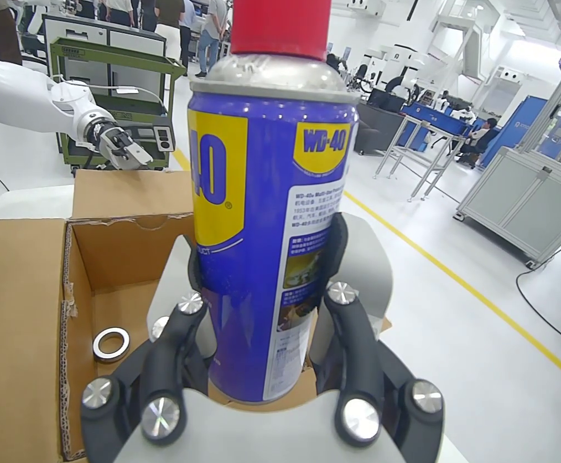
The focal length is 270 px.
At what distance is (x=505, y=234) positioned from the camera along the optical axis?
273.3 centimetres

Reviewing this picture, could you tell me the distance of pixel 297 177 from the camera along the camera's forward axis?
0.085 m

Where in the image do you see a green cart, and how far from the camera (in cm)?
(114, 61), 140.8 cm

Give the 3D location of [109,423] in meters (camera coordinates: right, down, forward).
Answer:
(-0.042, 0.048, 0.060)

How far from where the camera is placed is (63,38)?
4.302 ft

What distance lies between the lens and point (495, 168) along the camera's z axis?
8.810 feet

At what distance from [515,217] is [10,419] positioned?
357.7cm

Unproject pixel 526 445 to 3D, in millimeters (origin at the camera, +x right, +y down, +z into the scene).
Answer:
(1133, 974, 1101)

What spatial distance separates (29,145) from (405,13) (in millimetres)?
6585

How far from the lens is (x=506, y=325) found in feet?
5.834

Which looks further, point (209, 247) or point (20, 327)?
point (20, 327)

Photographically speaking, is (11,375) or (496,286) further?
(496,286)

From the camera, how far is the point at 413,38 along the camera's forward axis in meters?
5.163

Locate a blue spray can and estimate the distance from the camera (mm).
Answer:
(269,232), 92 mm

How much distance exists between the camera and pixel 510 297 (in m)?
2.083

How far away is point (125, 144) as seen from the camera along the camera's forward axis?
439 mm

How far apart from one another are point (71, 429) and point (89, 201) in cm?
32.0

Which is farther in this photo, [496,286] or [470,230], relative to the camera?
[470,230]

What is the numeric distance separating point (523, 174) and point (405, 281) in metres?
1.864
